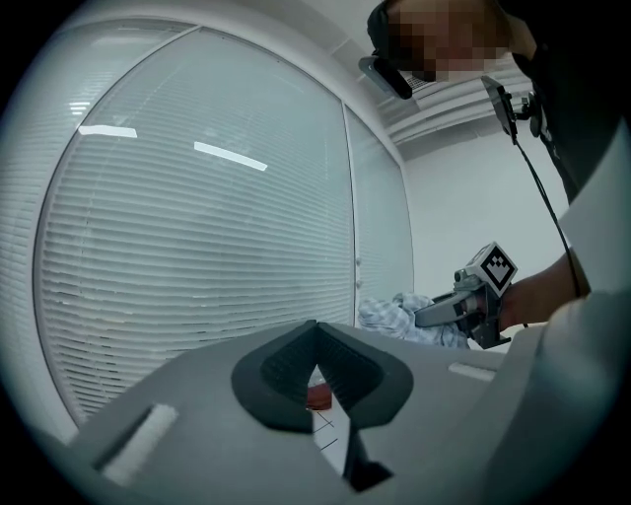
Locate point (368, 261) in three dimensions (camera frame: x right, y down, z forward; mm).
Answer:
(279, 61, 775)

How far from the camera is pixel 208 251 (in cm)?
31.9

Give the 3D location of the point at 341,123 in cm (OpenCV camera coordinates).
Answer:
(16.8, -84.5, 80.6)

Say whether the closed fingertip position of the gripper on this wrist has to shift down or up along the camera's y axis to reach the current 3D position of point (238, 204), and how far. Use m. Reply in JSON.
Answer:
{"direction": "up", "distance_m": 0.182}

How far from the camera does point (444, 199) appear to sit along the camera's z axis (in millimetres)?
1394

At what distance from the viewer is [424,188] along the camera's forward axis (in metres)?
1.573

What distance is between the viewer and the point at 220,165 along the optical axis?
0.344 m

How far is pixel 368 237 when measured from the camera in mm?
800

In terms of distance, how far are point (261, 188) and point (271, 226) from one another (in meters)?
0.123

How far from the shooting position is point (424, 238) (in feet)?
4.900

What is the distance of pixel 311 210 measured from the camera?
0.556 m

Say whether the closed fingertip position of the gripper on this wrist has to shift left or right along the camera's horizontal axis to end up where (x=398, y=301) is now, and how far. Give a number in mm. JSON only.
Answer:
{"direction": "right", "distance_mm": 122}

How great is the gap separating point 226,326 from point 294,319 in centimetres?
21.1

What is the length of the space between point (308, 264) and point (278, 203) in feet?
0.759

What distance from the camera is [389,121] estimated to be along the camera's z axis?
159.7cm

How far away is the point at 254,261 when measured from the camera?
39.7cm

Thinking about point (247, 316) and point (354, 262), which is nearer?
point (247, 316)

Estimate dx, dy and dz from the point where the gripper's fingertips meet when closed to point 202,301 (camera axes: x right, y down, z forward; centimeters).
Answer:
(-28.0, 6.8, 18.5)

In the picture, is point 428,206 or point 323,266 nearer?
point 323,266

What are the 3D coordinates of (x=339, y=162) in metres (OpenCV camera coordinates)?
(0.124, -0.473, 0.722)

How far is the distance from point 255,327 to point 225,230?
0.280 m

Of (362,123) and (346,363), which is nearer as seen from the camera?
(346,363)

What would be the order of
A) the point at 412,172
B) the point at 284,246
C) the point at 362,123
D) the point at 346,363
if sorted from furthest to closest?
the point at 412,172, the point at 362,123, the point at 284,246, the point at 346,363

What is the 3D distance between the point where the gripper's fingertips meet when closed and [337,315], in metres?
0.540

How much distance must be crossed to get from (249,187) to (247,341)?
17.26 inches

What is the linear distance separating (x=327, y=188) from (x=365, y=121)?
3.454 feet

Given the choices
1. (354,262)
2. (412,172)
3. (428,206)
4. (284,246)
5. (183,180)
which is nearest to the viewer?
(183,180)
